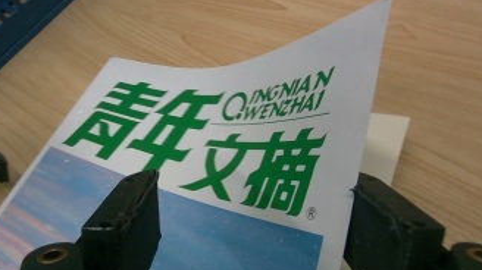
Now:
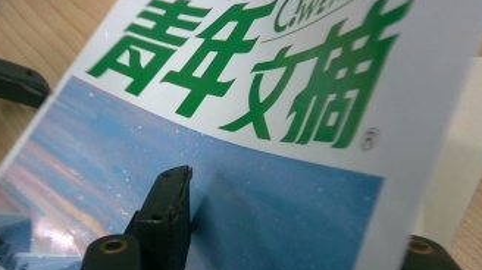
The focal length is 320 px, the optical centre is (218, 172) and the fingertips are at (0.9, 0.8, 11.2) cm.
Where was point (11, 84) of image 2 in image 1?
out of view
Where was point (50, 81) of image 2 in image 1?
[11, 160]
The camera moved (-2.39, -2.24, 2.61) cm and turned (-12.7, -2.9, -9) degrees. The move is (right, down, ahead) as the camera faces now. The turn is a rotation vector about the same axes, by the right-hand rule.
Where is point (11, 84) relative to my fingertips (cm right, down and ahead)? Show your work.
Match in image 1: out of view, so can't triangulate
Estimated depth ≈ 15.8 cm
Right of the camera ≈ -10.4 cm
Down from the camera ≈ -4.4 cm
From the fingertips = (right, down, depth) - fingertips = (-10.4, -4.4, 15.8) - (0.9, 0.8, 11.2) = (-11.3, -5.2, 4.6) cm
Between the fingers? no
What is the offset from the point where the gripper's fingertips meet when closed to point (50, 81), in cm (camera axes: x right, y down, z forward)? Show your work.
Match in image 1: (11, 160)
Lens distortion: small
With the camera's turn undone = (11, 160) rotated by (12.7, 2.9, 9) degrees = (35, 57)
Shift in y = 57 - 81 = -24 px
Pixels from centre = 57 - 172 = -115 px
Depth = (focal length · move down - pixels from centre · move ahead) / shift = (320 · (-2.24) - (-115) · 2.61) / (-24) = (-716.8 - (-300.15)) / (-24) = -416.65 / (-24) = 17.4 cm
Right of the camera = (x - centre x) · depth / focal length = (50 - 218) · 17.4 / 320 = -9.1 cm
Down from the camera = (y - centre y) · depth / focal length = (81 - 172) · 17.4 / 320 = -4.9 cm
From the fingertips = (right, down, depth) - fingertips = (-9.1, -4.9, 17.4) - (0.9, 0.8, 11.2) = (-10.0, -5.7, 6.2) cm
Between the fingers? no
